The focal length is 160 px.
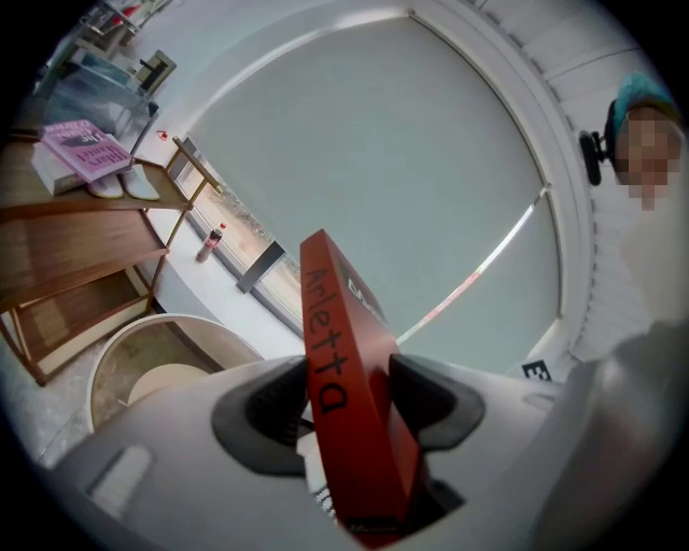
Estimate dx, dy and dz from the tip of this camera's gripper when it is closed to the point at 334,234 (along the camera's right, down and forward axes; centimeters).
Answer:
(-7.6, -24.8, 62.2)

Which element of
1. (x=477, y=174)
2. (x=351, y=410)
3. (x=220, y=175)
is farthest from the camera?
(x=477, y=174)

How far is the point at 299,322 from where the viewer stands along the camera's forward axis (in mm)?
973

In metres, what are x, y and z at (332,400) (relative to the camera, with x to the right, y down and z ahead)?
(-0.008, 0.060, 0.066)

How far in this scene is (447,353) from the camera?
100.6 cm

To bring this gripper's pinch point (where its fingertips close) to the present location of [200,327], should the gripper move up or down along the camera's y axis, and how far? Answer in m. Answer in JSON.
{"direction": "down", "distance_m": 0.129}

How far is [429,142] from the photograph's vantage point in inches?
25.29

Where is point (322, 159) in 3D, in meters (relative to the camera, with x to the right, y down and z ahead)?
(-0.120, -0.527, 0.637)

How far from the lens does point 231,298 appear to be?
709mm

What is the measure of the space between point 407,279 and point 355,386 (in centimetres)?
81.8

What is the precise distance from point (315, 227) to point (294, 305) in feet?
1.847

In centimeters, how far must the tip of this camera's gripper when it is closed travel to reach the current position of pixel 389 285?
74.3

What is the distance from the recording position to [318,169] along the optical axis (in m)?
0.648

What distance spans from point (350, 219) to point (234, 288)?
2.309 feet

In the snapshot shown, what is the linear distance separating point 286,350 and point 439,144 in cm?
136.5

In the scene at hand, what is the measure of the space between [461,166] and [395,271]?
2.313 ft

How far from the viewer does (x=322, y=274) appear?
0.374 feet

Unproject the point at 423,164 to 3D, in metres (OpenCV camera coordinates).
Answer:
(0.373, -0.561, 0.675)

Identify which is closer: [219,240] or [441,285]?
[219,240]

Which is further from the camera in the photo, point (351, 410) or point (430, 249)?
point (430, 249)

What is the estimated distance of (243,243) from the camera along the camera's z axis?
0.878 meters

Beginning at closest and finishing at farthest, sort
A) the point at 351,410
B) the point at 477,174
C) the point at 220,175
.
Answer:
the point at 351,410
the point at 220,175
the point at 477,174

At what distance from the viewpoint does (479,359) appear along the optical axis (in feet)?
3.575

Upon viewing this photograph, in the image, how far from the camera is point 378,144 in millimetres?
636

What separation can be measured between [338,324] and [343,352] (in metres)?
0.017

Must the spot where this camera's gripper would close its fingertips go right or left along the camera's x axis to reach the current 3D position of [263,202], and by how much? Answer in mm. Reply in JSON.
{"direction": "left", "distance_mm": 399}

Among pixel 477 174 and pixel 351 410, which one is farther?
pixel 477 174
